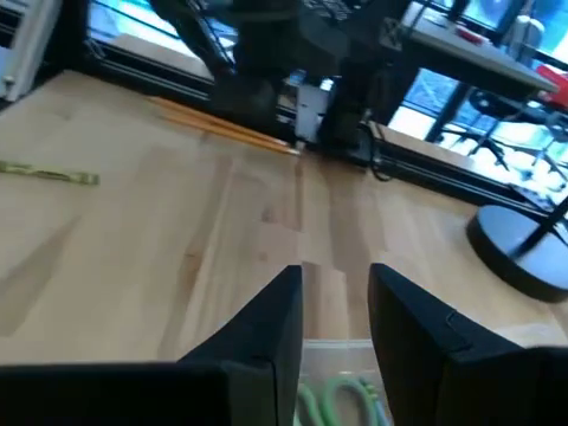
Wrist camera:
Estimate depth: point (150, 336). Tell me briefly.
About 26 centimeters from the camera.
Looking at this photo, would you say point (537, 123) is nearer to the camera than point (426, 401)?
no
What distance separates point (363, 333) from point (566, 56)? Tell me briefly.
Around 343 centimeters, point to point.
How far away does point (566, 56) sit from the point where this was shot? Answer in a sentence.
Point (566, 56) sits about 277 centimeters away.
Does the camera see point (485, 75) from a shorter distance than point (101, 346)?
no
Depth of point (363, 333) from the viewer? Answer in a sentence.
The depth is 32 centimeters.
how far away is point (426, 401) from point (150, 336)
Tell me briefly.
Just about 23 centimeters.
